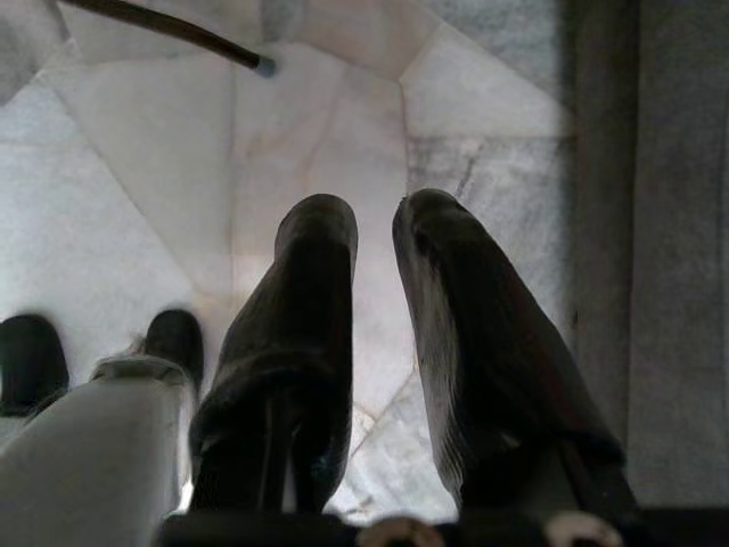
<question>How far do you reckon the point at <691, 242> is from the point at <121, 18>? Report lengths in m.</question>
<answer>0.621 m</answer>
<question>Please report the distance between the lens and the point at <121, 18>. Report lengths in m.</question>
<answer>0.510 m</answer>
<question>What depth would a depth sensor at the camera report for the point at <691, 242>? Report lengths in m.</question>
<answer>0.403 m</answer>
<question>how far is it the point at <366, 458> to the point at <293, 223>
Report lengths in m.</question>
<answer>0.655 m</answer>
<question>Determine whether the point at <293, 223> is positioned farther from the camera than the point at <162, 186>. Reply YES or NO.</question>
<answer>NO</answer>
